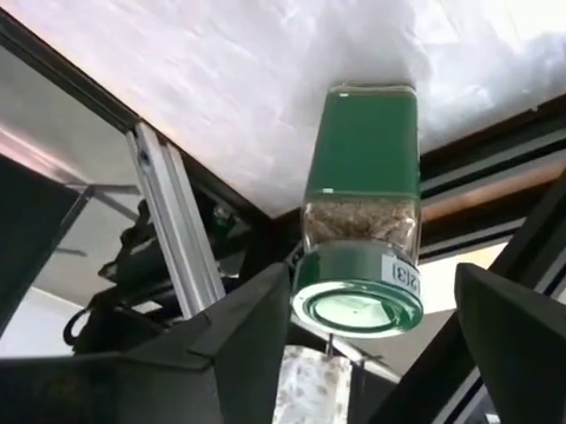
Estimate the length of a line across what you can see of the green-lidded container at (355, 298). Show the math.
Physical span ≈ 4.1 cm
Edge pixels: (302, 212), (419, 212)
Apparent span = 419 − 302 = 117 px
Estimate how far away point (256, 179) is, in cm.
24.4
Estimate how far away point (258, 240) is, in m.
0.270
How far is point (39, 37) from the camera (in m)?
0.183
